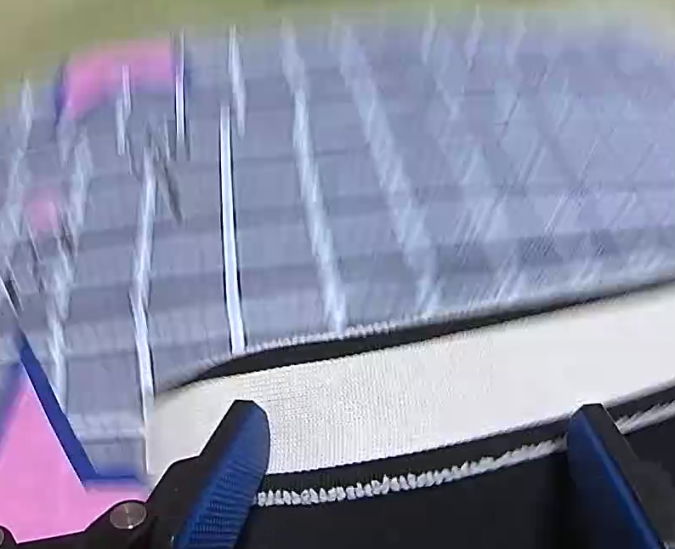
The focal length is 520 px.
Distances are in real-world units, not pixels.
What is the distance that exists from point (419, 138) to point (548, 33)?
0.267m

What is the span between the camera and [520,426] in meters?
0.129

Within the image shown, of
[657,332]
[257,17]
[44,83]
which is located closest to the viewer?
[657,332]

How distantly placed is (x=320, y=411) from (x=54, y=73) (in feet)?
1.423

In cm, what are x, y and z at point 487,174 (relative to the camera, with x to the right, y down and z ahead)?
(8.2, -5.6, 27.9)

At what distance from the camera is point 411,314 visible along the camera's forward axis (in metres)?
0.225

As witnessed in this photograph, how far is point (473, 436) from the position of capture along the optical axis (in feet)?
0.419

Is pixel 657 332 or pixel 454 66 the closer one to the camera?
pixel 657 332

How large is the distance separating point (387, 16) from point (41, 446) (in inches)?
18.33

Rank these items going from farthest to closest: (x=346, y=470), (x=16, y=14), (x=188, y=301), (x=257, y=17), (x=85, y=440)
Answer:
(x=16, y=14) > (x=257, y=17) > (x=188, y=301) > (x=85, y=440) > (x=346, y=470)

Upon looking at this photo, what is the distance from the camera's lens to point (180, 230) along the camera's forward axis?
0.824ft

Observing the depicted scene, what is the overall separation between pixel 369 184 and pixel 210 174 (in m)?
0.086

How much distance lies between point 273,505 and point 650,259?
0.776 feet

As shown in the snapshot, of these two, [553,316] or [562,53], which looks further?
[562,53]

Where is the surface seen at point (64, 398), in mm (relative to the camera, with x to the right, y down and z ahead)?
(-118, 51, 196)

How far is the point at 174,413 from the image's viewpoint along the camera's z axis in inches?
5.51

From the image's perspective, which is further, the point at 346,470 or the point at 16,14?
the point at 16,14

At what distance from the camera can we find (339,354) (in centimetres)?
14.6

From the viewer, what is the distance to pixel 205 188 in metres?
0.269

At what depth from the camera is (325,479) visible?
122mm

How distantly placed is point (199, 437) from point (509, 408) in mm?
84

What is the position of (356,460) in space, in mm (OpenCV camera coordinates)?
(4, 46, 125)

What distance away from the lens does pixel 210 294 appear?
229 millimetres
